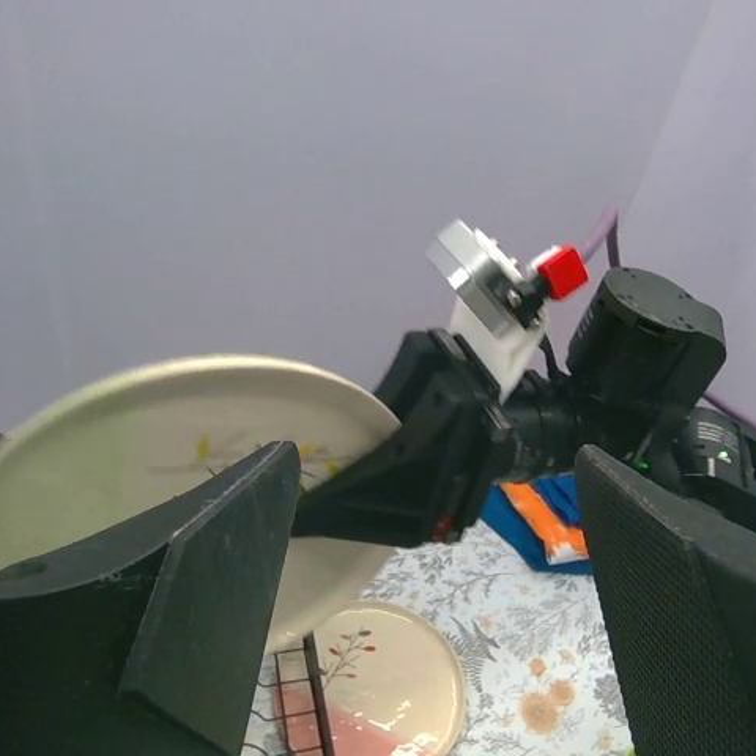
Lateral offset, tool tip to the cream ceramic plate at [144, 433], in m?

0.118 metres to the left.

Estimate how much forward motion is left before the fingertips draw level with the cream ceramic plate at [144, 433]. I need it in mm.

61 millimetres.

